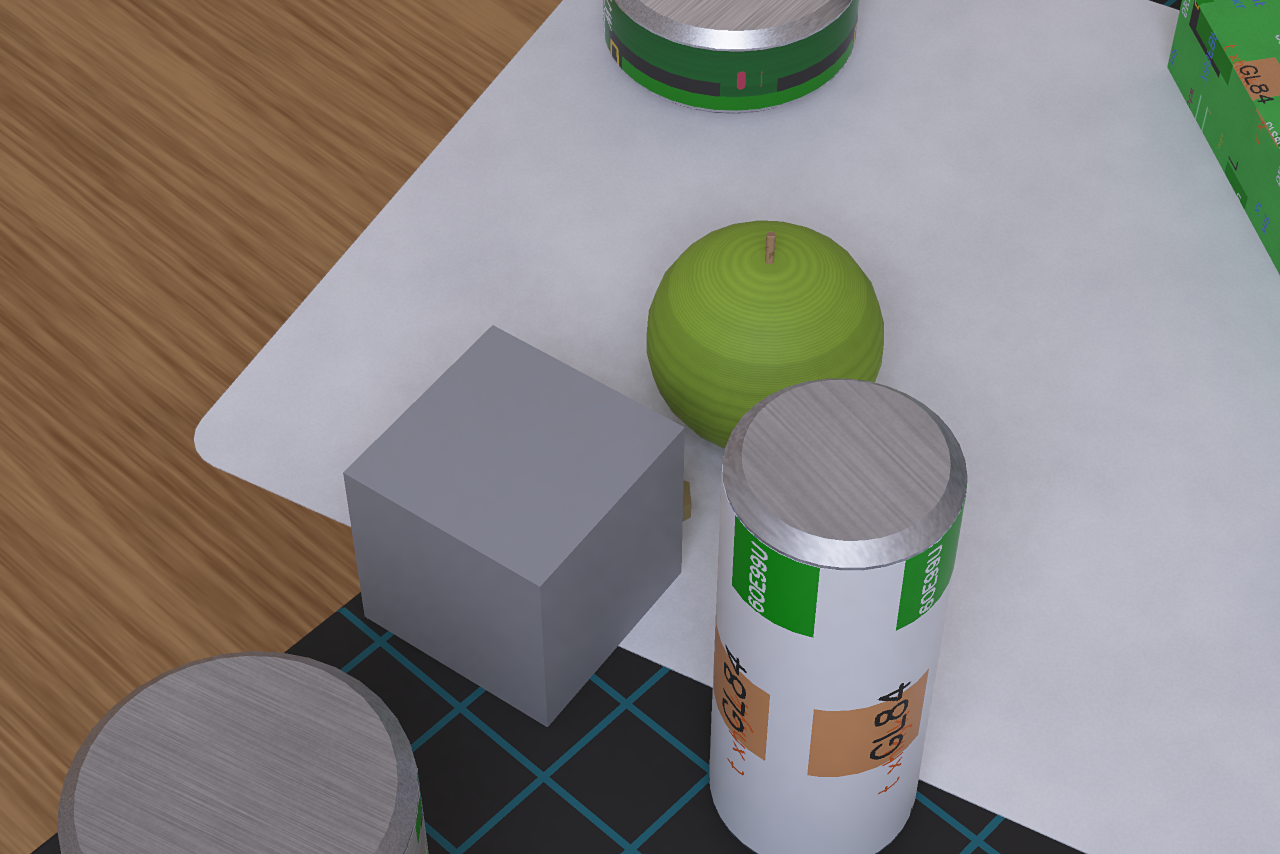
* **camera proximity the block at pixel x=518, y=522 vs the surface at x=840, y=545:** The surface at x=840, y=545.
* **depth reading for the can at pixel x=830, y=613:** 51.1 centimetres.
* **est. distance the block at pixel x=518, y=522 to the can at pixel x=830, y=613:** 10.9 centimetres.
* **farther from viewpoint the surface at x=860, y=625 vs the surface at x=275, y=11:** The surface at x=275, y=11.
